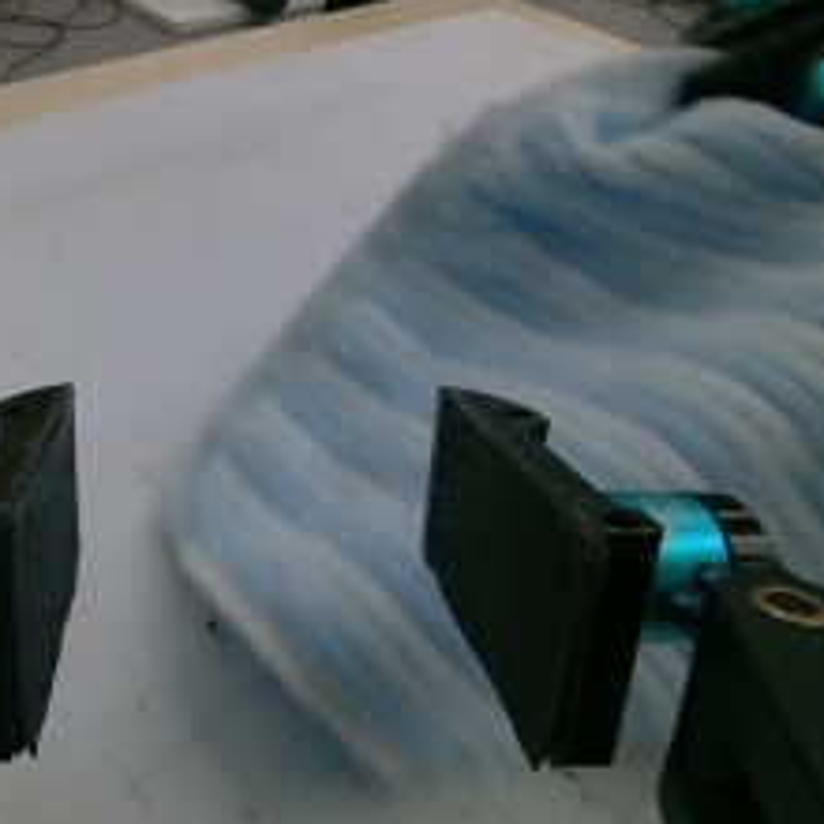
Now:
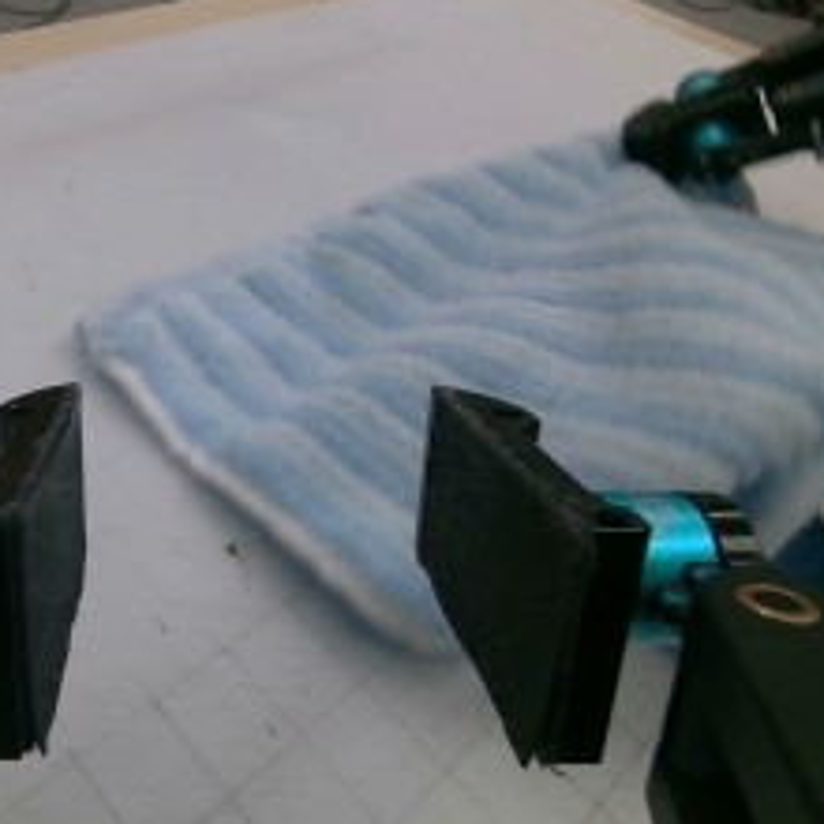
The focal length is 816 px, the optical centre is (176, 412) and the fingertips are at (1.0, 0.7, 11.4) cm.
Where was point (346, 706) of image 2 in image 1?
[326, 788]
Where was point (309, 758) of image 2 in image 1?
out of view
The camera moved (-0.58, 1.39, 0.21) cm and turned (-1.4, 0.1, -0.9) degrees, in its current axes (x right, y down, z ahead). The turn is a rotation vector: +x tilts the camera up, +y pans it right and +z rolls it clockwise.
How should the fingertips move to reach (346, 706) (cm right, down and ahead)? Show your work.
Same point in image 1: (326, 788)
Lens distortion: small
Corrected for the turn = (326, 788) rotated by (1.4, -0.1, 0.9) degrees = (317, 766)
Parallax in y = 766 − 706 = 60 px
Pixels from centre = 766 − 412 = 354 px
Depth = (focal length × move down − pixels from centre × move ahead) / parallax = (816 × 1.39 − 354 × 0.21) / 60 = (1134.24 − 74.34) / 60 = 1059.9 / 60 = 17.7 cm
Right of the camera = (x − centre x) × depth / focal length = (346 − 176) × 17.7 / 816 = 3.7 cm
Down from the camera = (y − centre y) × depth / focal length = (706 − 412) × 17.7 / 816 = 6.4 cm
Offset = (right, down, depth) − fingertips = (3.7, 6.4, 17.7) − (1.0, 0.7, 11.4) = (2.7, 5.7, 6.3) cm
Between the fingers? no
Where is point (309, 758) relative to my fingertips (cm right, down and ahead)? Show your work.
Same point in image 1: out of view, so can't triangulate
Depth ≈ 16.4 cm
Right of the camera = (x − centre x) × depth / focal length = (309 − 176) × 16.4 / 816 = 2.7 cm
Down from the camera = (y − centre y) × depth / focal length = (758 − 412) × 16.4 / 816 = 7.0 cm
Offset = (right, down, depth) − fingertips = (2.7, 7.0, 16.4) − (1.0, 0.7, 11.4) = (1.7, 6.3, 5.0) cm
Between the fingers? no
